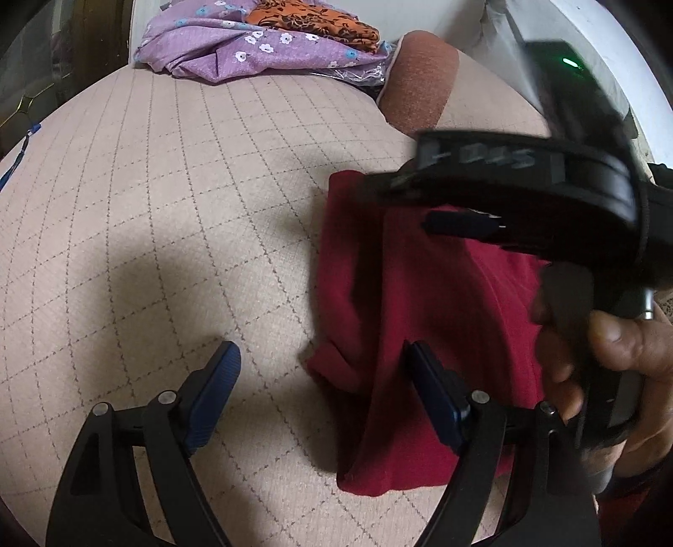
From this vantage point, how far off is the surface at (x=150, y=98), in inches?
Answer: 8.4
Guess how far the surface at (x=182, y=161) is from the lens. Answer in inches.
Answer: 7.0
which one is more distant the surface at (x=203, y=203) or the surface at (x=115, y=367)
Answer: surface at (x=203, y=203)
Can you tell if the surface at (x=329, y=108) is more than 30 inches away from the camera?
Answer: No
